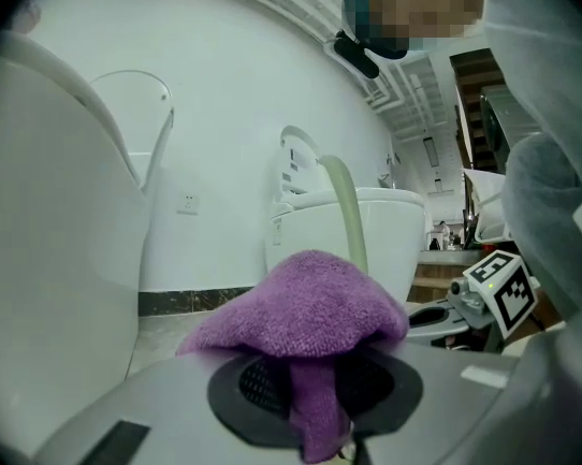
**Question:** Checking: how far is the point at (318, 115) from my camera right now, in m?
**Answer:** 1.21 m

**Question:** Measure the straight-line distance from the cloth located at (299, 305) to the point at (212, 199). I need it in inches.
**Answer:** 30 in

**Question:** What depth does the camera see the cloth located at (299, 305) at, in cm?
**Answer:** 6 cm

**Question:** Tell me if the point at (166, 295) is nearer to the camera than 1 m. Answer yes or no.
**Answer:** yes

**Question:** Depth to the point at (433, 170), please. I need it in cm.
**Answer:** 318 cm

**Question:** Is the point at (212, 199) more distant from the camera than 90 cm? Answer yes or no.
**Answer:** no

